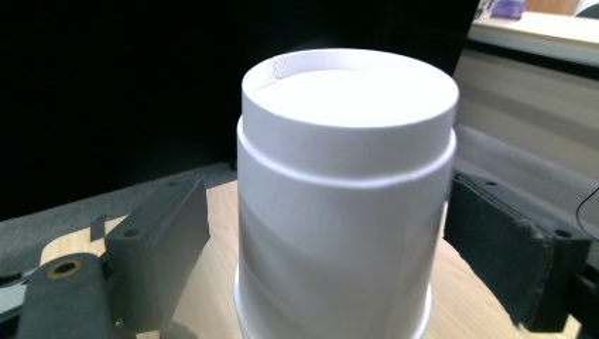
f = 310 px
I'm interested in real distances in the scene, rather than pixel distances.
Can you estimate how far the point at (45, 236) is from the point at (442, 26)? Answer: 191 cm.
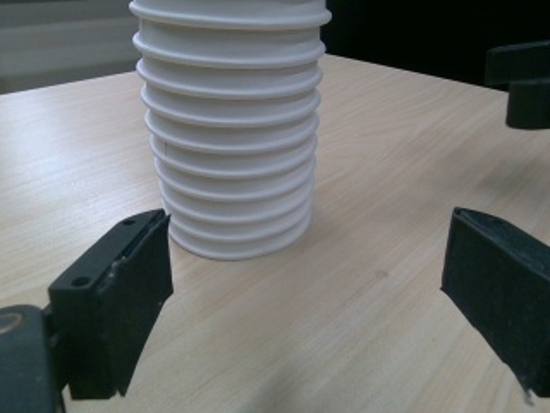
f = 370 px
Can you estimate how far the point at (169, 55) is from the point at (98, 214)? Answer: 12 cm.
